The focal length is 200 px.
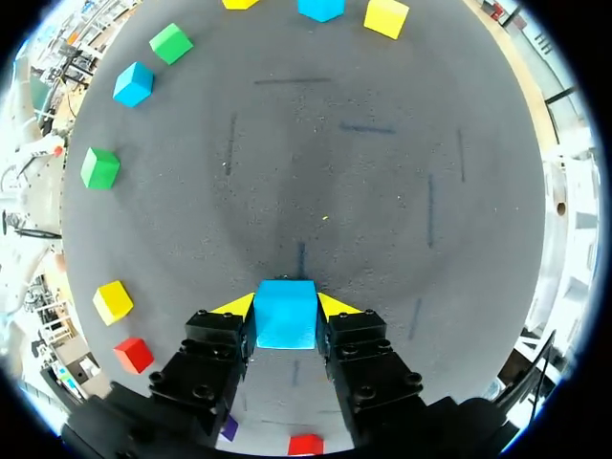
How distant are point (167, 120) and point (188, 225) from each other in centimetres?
8.8

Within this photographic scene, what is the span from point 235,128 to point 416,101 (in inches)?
4.86

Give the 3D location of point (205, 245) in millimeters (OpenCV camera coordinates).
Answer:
(-57, 15, 122)

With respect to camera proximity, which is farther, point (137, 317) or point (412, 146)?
point (137, 317)

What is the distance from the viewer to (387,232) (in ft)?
0.35

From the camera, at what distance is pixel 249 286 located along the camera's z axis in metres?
0.12

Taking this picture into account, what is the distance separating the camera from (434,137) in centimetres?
10.0

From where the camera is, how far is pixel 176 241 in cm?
12.5

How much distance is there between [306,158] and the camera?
0.11 meters

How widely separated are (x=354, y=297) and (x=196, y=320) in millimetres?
88

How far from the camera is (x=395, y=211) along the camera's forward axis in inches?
4.22

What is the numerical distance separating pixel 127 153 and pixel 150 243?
89 millimetres

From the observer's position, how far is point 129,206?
0.13 meters

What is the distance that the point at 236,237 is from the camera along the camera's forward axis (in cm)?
11.9

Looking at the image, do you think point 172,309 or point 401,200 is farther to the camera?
point 172,309

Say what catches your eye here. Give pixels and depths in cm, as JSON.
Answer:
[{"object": "light blue cube", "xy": [286, 313], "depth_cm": 8.7}]

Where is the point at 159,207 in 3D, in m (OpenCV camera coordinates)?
(-0.100, -0.012, 0.127)
